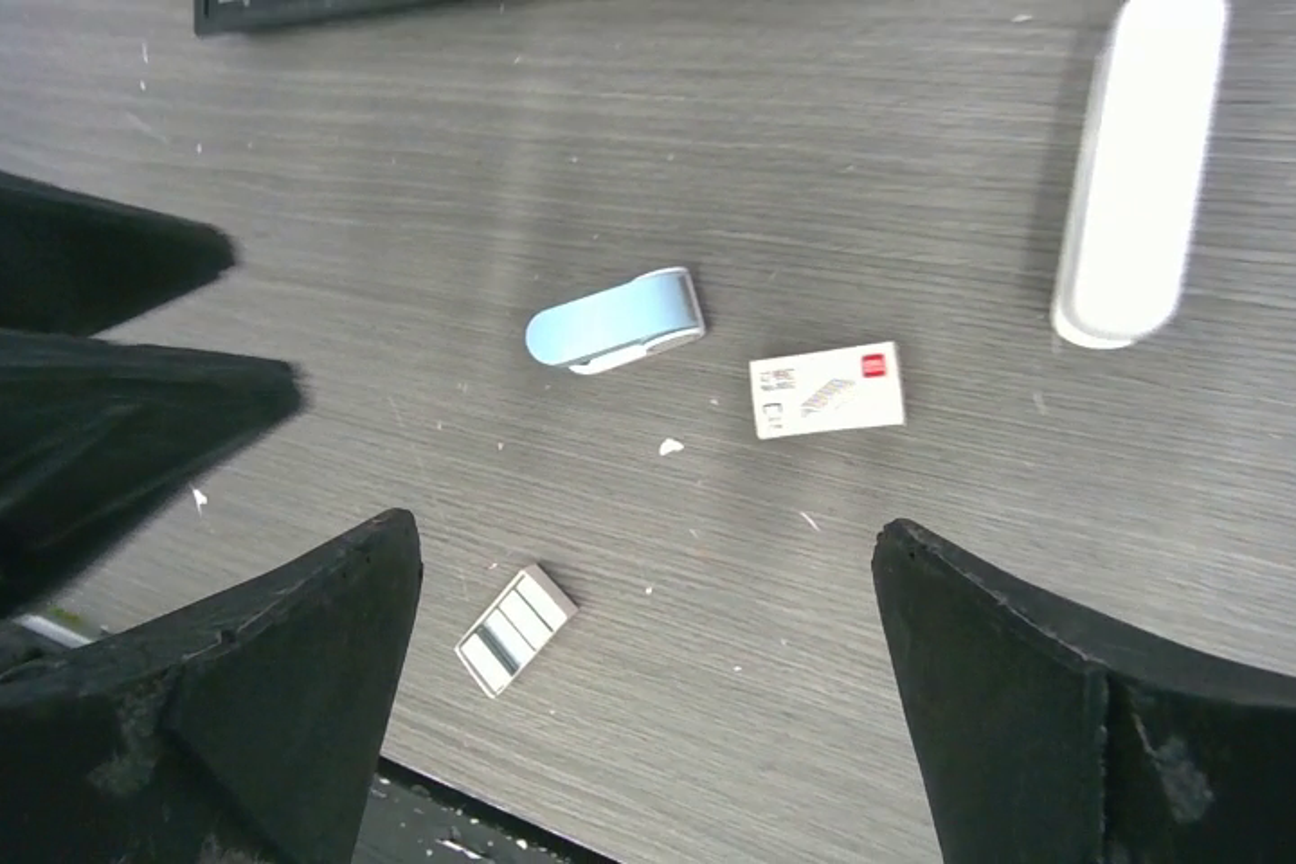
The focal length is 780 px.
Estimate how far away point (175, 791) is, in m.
0.075
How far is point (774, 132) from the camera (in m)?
0.305
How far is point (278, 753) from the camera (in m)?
0.095
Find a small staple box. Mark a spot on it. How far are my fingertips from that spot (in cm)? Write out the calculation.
Where the fingertips would meet: pixel (644, 536), depth ≈ 14.9 cm
Small staple box: pixel (528, 611), depth ≈ 35.0 cm
Forward = object depth − fingertip depth = 35.0 − 14.9 = 20.1 cm
Right of the fingertips ≈ -5.6 cm
Down from the fingertips ≈ 5.8 cm
Distance = √(forward² + right² + down²) = √(20.1² + (-5.6)² + 5.8²) = 21.7 cm
